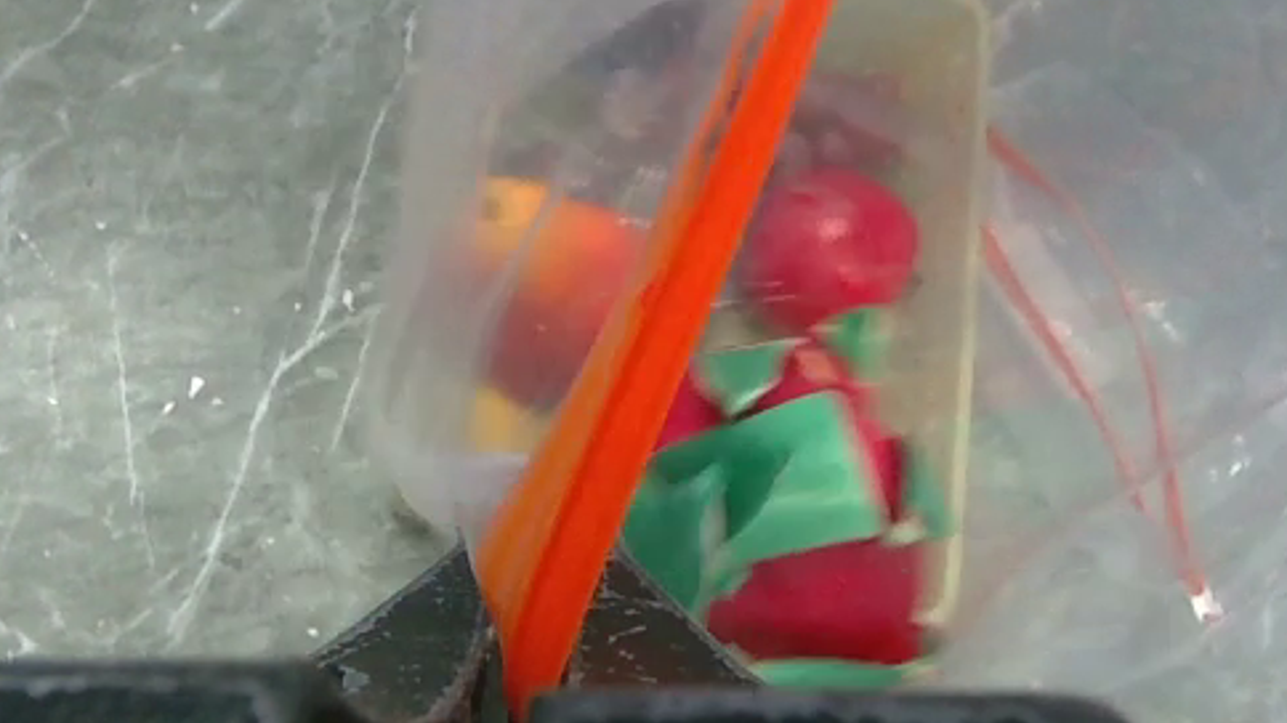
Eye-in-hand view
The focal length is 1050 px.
Question: Before I do anything, I need to know how wide the red apple @ (830, 248) is. Tell me briefly.
Answer: Probably around 6.0 centimetres.

Question: I want to know how far the red apple @ (830, 248) is from the camera. Tell me briefly.
Answer: Maybe 42.6 centimetres.

